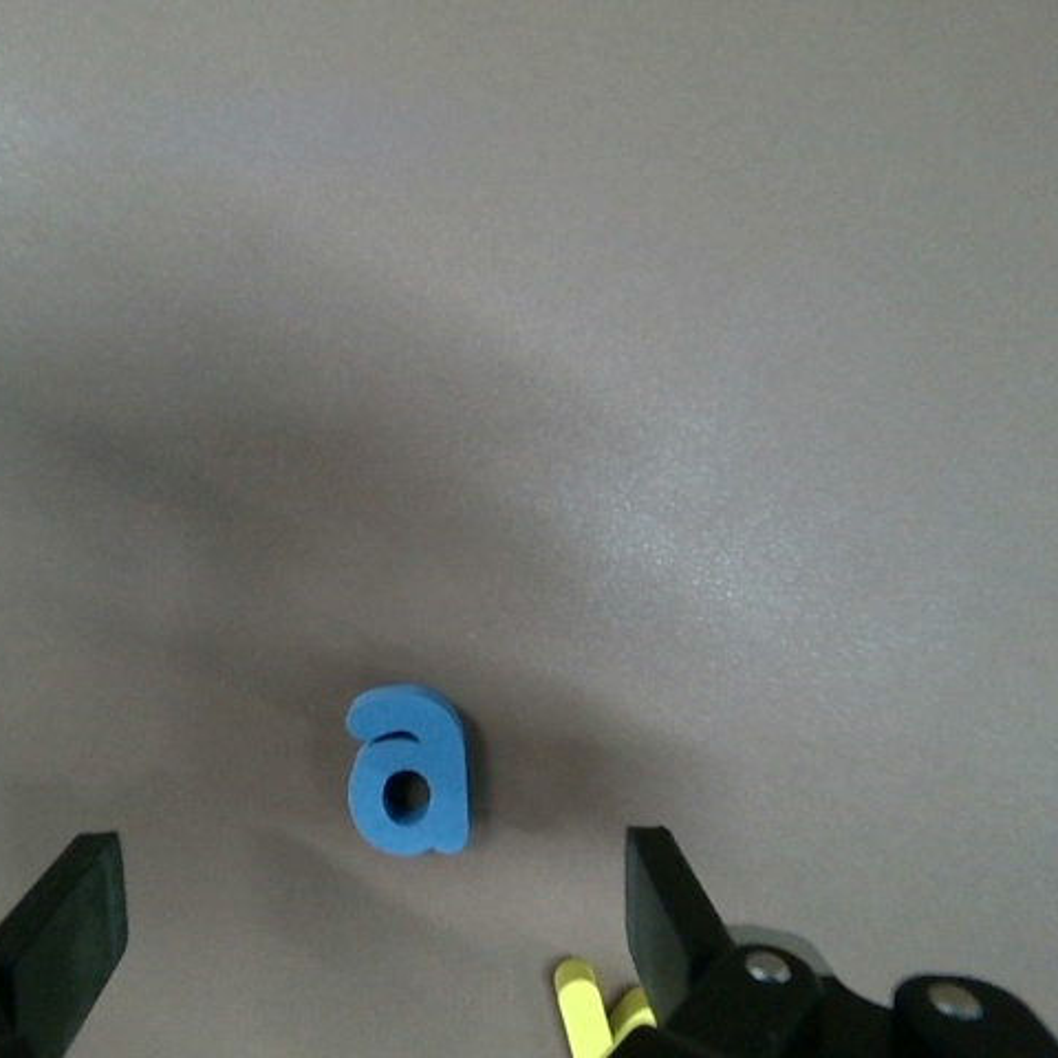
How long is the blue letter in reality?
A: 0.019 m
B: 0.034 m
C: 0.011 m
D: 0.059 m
B

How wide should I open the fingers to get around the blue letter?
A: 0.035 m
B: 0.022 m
B

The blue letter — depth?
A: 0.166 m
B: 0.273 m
A

